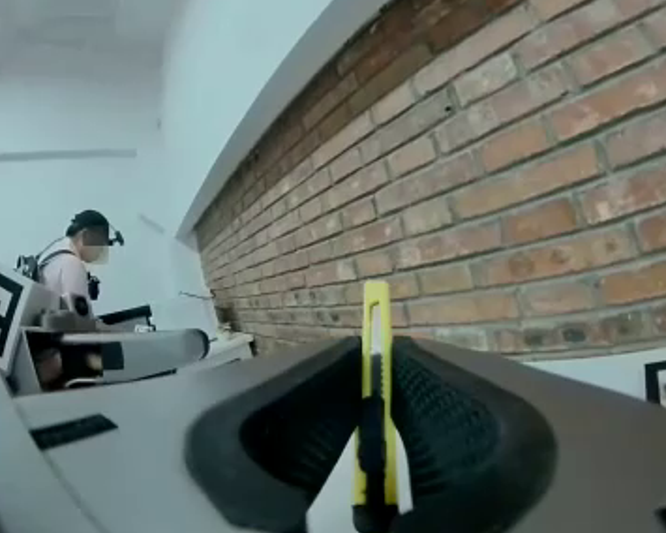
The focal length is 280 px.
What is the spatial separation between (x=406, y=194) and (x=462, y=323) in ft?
0.853

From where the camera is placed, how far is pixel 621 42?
0.538 ft

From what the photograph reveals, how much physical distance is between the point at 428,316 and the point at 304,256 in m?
0.426

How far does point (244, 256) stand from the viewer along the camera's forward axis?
1244mm

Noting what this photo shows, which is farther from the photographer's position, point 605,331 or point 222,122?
point 222,122

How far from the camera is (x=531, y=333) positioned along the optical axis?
14.76 inches

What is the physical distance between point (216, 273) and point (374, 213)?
135.4 centimetres

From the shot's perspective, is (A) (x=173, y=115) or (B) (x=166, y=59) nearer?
(A) (x=173, y=115)

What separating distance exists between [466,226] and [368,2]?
0.445 metres

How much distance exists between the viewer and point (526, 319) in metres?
0.379

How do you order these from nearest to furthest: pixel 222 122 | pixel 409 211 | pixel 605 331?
pixel 605 331
pixel 409 211
pixel 222 122

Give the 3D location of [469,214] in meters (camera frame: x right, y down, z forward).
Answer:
(0.219, -0.078, 0.413)

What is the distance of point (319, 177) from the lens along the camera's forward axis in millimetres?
705

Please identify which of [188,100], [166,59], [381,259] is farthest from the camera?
[166,59]

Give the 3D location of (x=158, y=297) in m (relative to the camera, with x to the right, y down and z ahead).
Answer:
(-1.215, 0.250, 1.913)

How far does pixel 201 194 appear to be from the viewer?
1244 millimetres

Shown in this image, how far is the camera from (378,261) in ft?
1.983

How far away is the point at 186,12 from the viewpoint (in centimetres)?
121.5

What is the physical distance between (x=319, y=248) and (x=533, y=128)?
583 mm

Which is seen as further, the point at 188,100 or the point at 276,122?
the point at 188,100

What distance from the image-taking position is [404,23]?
40.0cm

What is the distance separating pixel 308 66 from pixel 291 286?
651 mm

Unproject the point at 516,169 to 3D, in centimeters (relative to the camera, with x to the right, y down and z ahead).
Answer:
(26.5, -13.2, 33.7)
